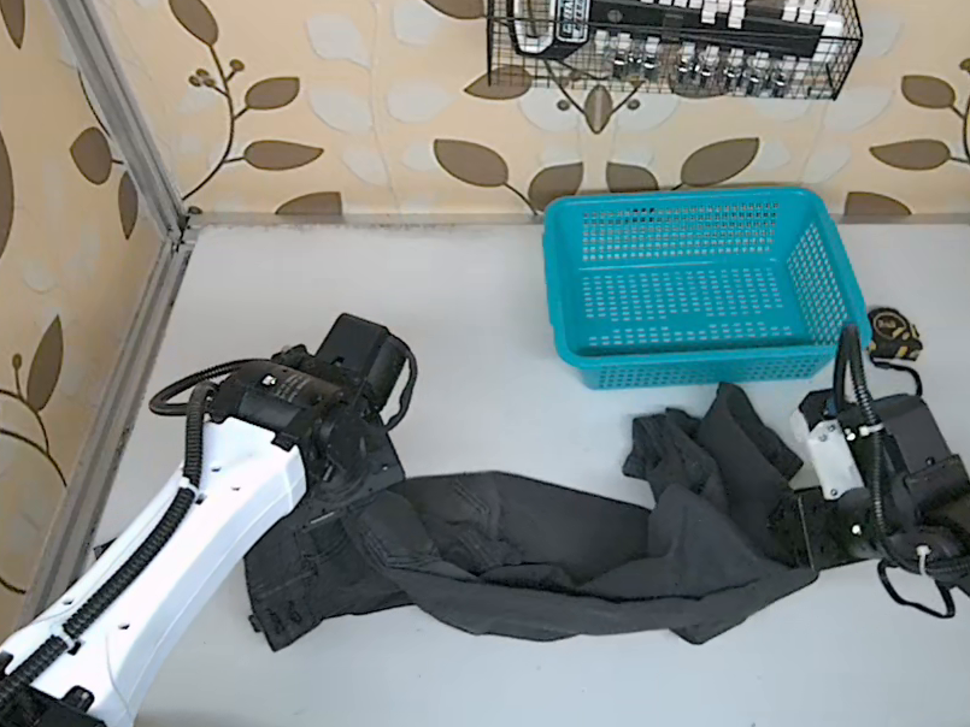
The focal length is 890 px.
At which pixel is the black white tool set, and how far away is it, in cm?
(556, 9), 86.5 cm
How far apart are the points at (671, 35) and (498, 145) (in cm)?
35.6
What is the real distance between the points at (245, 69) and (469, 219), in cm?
35.1
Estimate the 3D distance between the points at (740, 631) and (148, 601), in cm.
56.6
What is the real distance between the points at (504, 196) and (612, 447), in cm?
40.8
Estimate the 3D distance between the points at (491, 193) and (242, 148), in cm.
33.5
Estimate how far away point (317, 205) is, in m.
1.236
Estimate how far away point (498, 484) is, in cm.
95.6
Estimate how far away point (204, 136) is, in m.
1.157
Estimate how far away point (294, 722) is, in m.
0.844
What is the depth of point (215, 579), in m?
0.496
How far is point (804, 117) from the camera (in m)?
1.135
